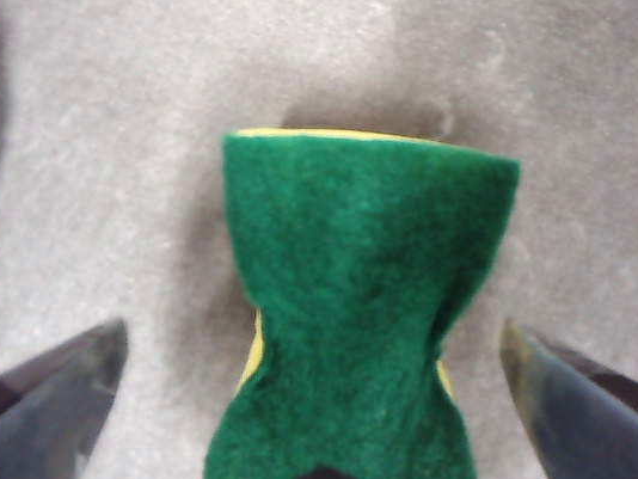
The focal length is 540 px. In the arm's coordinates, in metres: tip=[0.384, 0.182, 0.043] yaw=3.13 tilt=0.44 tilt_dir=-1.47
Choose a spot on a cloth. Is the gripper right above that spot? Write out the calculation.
Cloth: at (361, 299)
Spot straight below the gripper: (320, 355)
Error right in the picture ≈ 0.009 m
Error up in the picture ≈ 0.014 m
Picture right, in the arm's axes = (cos(yaw), sin(yaw)) = (cos(3.13), sin(3.13)) = (-1.000, 0.012)
Picture up, in the arm's axes = (-sin(yaw), cos(yaw)) = (-0.012, -1.000)
Move = error right × picture right + error up × picture up = 0.009 × (-1.000, 0.012) + 0.014 × (-0.012, -1.000) = (-0.009, -0.014) m
Target = tip + move = (0.384, 0.182) + (-0.009, -0.014) = (0.375, 0.168) m
Distance to move = √((-0.009)² + (-0.014)²) = 0.017 m
Lined up (within 0.02 m)? 0.017 < 0.02, so yes
